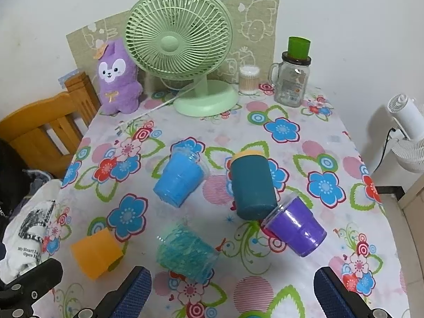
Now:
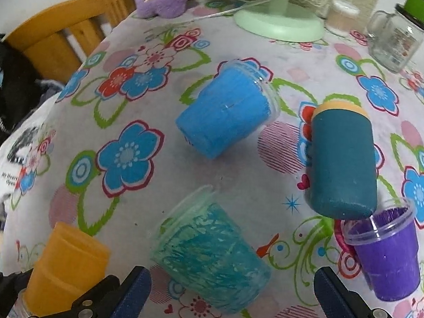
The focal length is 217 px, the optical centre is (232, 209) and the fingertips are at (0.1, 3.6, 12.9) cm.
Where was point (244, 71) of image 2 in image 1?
[184, 153]
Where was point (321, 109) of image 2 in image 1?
[233, 160]
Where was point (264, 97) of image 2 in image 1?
[198, 165]
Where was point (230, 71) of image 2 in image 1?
[176, 154]
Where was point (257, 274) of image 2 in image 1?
[218, 262]
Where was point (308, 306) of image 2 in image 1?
[256, 275]
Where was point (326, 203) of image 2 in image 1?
[243, 211]
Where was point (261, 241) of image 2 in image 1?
[216, 244]
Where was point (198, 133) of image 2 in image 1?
[167, 194]
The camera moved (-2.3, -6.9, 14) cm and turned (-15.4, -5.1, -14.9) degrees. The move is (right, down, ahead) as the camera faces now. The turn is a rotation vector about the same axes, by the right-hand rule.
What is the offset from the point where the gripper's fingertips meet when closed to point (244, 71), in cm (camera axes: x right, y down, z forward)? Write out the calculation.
Same point in image 1: (184, 153)
Lens distortion: too large to triangulate
Depth by eye ~ 16.1 cm
Right of the camera ~ 1.1 cm
Down from the camera ~ -12.0 cm
Offset = (right, down, depth) - fingertips = (1.1, -12.0, 16.1) - (0.1, 3.6, 12.9) = (1.0, -15.6, 3.2) cm
If I closed now, would that point be between the fingertips? no
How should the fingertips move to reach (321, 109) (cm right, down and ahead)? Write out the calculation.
Same point in image 1: (233, 160)
Lens distortion: too large to triangulate
Depth by eye ~ 18.2 cm
Right of the camera ~ 8.7 cm
Down from the camera ~ -9.7 cm
Offset = (right, down, depth) - fingertips = (8.7, -9.7, 18.2) - (0.1, 3.6, 12.9) = (8.6, -13.3, 5.3) cm
If I closed now, would that point be between the fingertips? no
